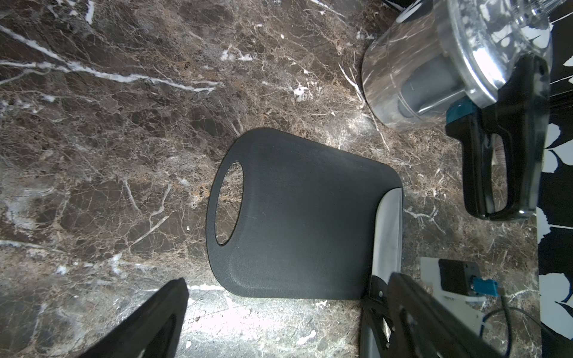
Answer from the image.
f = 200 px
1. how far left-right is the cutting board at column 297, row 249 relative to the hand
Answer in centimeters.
2.0 centimeters to the right.
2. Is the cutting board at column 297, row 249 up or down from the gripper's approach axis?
Down.
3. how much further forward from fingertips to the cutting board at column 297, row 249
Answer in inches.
5.7 inches.
